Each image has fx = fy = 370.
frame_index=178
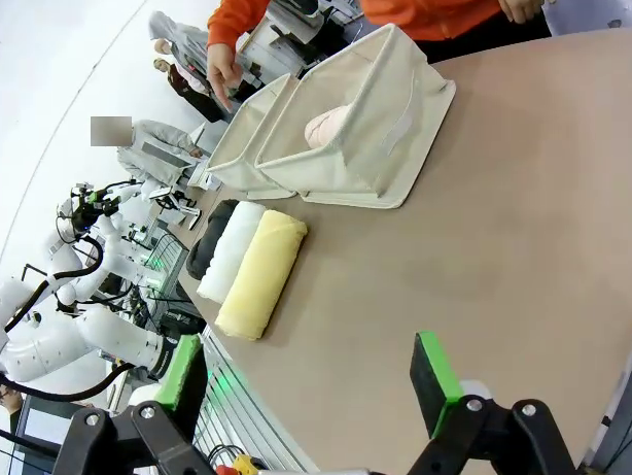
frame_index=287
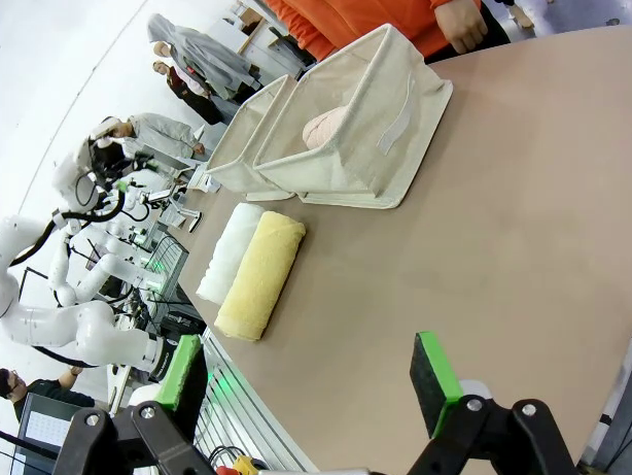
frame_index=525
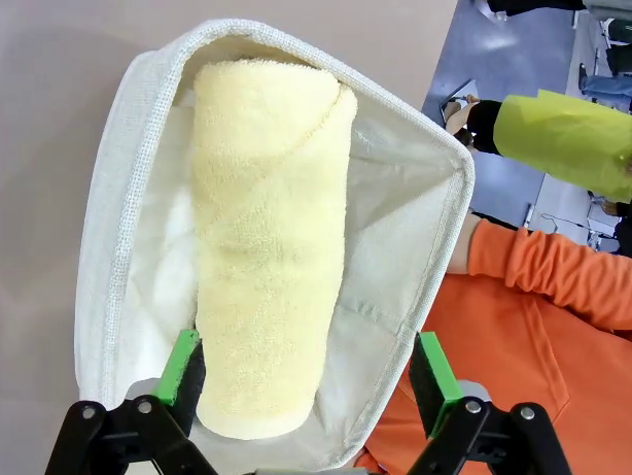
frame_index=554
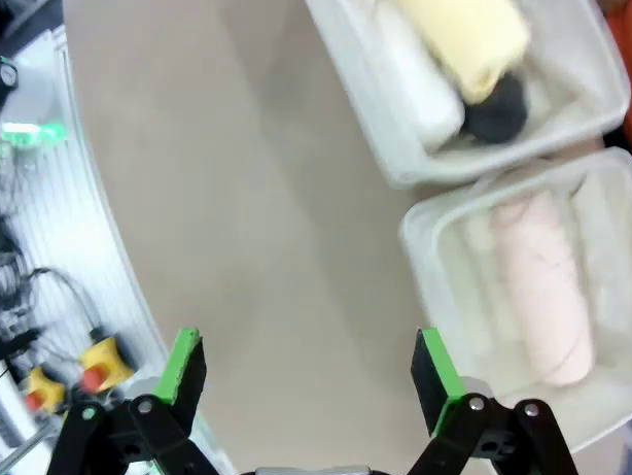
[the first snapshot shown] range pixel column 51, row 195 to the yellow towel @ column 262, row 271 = 199 inches
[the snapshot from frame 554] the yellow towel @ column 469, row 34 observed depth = 9 inches
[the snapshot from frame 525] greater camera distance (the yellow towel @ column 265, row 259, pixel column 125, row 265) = the yellow towel @ column 265, row 259
